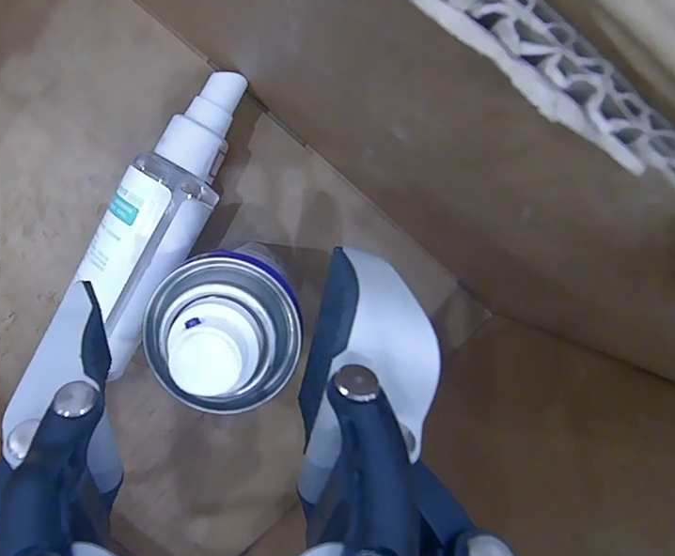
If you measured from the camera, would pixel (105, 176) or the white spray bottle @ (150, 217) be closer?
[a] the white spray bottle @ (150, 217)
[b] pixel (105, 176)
[a] the white spray bottle @ (150, 217)
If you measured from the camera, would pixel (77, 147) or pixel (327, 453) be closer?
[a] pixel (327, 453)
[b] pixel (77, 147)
[a] pixel (327, 453)
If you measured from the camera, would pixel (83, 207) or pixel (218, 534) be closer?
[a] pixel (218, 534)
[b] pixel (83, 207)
[b] pixel (83, 207)
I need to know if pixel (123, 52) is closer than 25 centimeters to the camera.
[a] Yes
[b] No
[a] Yes
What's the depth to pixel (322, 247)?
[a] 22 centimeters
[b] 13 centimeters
[a] 22 centimeters
